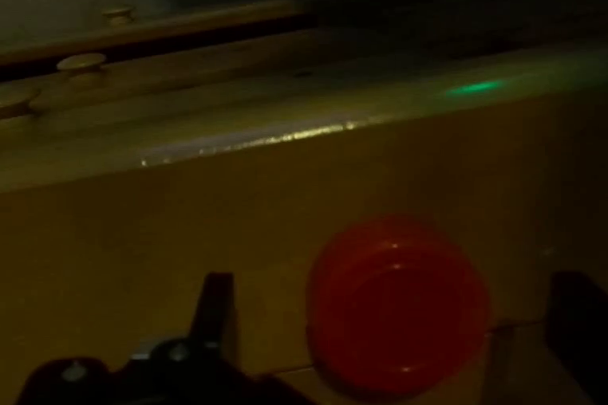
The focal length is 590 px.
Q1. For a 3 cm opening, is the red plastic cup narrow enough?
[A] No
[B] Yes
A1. A

